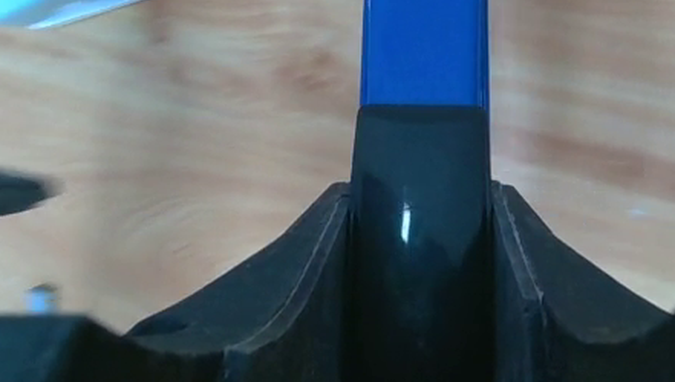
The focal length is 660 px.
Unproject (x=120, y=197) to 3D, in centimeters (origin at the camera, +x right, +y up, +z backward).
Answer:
(-10.9, -0.2, -35.2)

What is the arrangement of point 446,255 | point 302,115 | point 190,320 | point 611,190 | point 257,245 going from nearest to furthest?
point 190,320 < point 446,255 < point 611,190 < point 302,115 < point 257,245

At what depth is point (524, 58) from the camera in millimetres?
251

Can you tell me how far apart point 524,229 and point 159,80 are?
0.257 meters

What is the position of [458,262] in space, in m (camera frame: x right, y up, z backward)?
(0.022, -0.013, -0.120)

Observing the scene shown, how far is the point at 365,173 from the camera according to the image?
0.124 metres

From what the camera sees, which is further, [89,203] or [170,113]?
[89,203]

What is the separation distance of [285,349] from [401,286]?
0.043m

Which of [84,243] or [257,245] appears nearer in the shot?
[257,245]

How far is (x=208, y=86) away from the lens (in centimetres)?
31.8

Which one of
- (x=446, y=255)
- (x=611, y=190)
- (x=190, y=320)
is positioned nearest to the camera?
(x=190, y=320)

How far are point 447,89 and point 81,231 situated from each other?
11.48 inches

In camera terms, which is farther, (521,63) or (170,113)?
(170,113)

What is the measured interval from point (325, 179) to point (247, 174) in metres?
0.041

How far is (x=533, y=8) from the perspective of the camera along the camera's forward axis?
246mm

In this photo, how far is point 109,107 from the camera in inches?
13.63

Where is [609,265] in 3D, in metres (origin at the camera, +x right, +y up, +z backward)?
(0.107, -0.029, -0.250)

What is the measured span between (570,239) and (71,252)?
26.1 cm

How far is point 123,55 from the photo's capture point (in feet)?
1.108

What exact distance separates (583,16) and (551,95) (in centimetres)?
3.3

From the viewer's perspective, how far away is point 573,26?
240 millimetres

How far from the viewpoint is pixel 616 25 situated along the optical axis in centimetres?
23.3

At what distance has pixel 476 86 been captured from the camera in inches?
4.84
